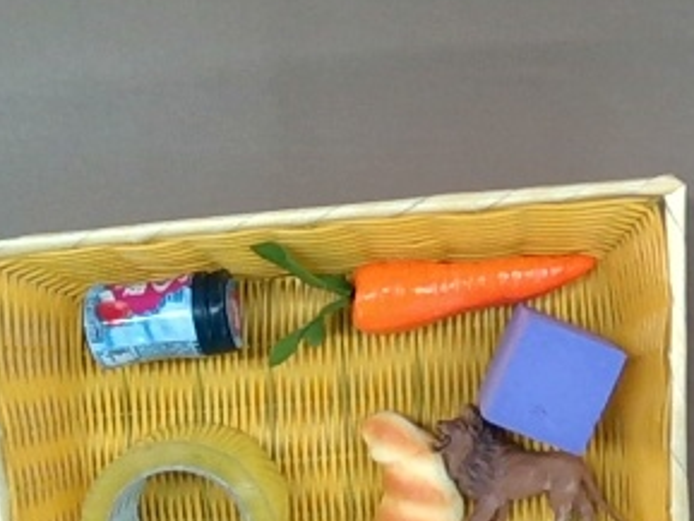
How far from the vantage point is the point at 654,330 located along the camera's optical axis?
49.6cm

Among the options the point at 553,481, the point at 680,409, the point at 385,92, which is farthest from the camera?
the point at 385,92

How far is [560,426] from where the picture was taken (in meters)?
0.490

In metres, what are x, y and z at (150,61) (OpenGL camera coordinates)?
(-0.112, 0.115, -0.574)

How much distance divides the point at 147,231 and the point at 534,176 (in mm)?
220

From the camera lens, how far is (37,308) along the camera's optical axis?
0.555 m

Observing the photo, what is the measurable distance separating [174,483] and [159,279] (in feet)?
0.426

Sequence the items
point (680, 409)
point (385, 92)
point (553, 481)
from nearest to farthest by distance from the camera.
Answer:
1. point (680, 409)
2. point (553, 481)
3. point (385, 92)

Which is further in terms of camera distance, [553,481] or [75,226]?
[75,226]

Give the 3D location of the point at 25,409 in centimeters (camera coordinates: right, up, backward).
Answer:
(-18.0, -8.5, -54.8)

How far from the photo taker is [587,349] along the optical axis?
486 millimetres

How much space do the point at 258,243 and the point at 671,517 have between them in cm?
27.4

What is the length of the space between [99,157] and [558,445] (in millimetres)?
316

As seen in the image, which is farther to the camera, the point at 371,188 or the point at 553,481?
the point at 371,188

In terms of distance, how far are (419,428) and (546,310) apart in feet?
0.338

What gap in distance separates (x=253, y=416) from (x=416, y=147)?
0.622 ft

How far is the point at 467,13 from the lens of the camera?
550 mm

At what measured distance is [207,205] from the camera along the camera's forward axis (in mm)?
573

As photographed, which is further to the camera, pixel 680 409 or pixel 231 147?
pixel 231 147

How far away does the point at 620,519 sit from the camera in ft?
1.750

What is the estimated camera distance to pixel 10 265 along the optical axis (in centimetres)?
53.1

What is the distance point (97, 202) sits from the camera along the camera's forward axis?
58.1cm

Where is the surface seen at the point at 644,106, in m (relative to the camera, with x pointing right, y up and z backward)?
(0.175, 0.091, -0.539)
